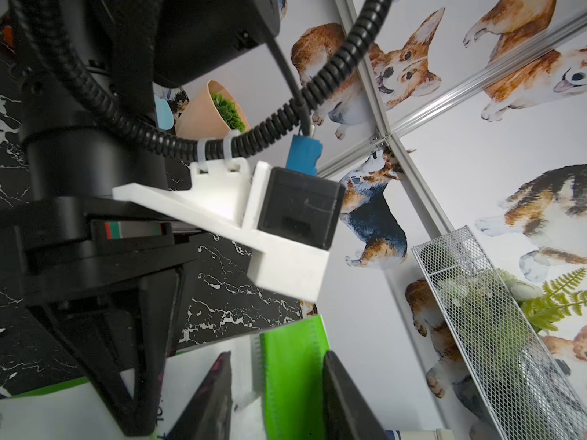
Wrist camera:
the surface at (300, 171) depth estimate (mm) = 105
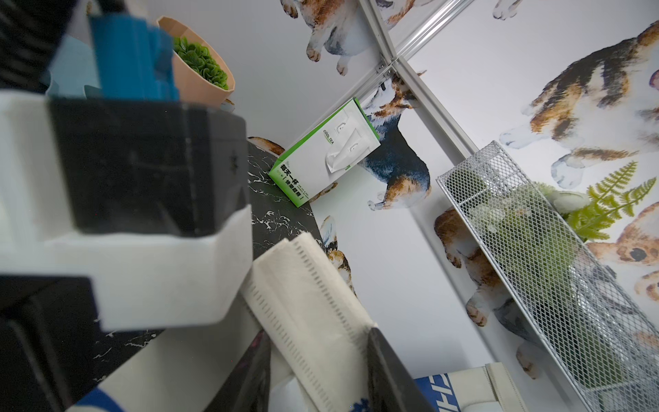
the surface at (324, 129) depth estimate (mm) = 537
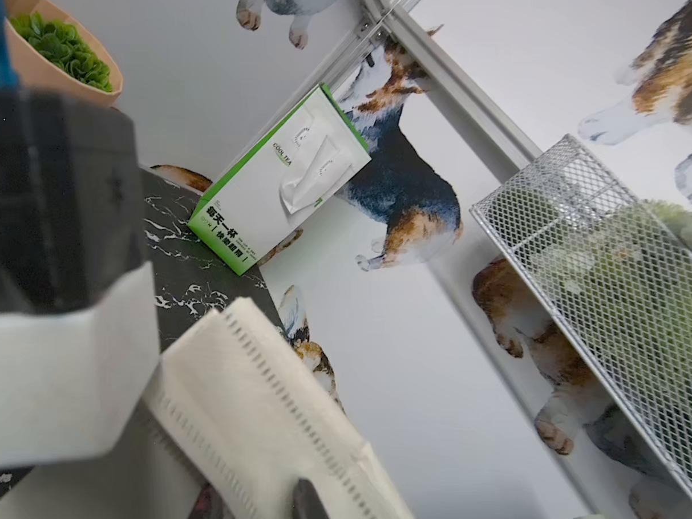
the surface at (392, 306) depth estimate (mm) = 617
